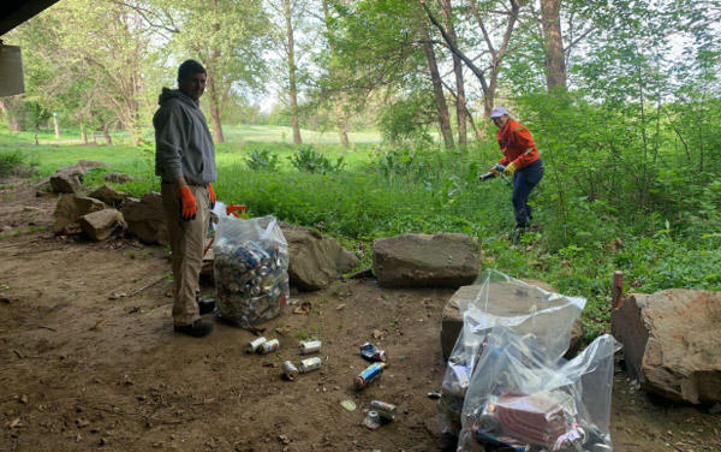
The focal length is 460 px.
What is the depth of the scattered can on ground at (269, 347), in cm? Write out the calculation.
Opposite edges: (259, 349), (279, 343)
Actual size ≈ 16.6 cm
Size in pixels = √((279 − 259)² + (349 − 343)²) = 21 px
Depth = focal length × actual size ÷ size in pixels = 460 × 16.6 ÷ 21 = 363.6 cm
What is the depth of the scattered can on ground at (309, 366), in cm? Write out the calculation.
Opposite edges: (297, 368), (321, 361)
Actual size ≈ 18.1 cm
Size in pixels = √((321 − 297)² + (368 − 361)²) = 25 px
Depth = focal length × actual size ÷ size in pixels = 460 × 18.1 ÷ 25 = 333.0 cm
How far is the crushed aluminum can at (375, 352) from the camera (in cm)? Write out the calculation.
Opposite edges: (360, 346), (385, 361)
Actual size ≈ 22.7 cm
Size in pixels = √((385 − 360)² + (361 − 346)²) = 29 px
Depth = focal length × actual size ÷ size in pixels = 460 × 22.7 ÷ 29 = 360.1 cm
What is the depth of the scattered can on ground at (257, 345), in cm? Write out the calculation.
Opposite edges: (247, 352), (264, 336)
Actual size ≈ 17.7 cm
Size in pixels = √((264 − 247)² + (352 − 336)²) = 23 px
Depth = focal length × actual size ÷ size in pixels = 460 × 17.7 ÷ 23 = 354.0 cm
